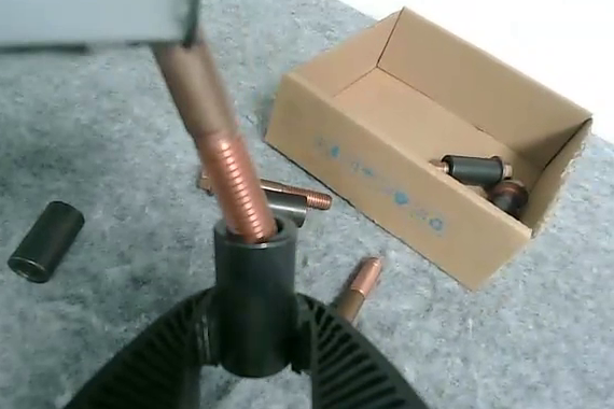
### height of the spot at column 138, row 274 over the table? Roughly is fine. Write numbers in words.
zero centimetres

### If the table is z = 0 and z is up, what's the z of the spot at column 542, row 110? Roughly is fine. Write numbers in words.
four centimetres

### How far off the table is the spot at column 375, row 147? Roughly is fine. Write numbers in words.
five centimetres

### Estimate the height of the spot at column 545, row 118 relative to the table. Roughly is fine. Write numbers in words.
three centimetres

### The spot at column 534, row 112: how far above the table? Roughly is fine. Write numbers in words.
three centimetres

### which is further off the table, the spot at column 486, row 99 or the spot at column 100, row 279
the spot at column 486, row 99

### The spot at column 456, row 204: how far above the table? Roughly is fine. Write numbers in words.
four centimetres

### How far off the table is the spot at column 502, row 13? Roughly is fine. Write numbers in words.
five centimetres

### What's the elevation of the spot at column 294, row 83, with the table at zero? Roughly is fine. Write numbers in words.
five centimetres

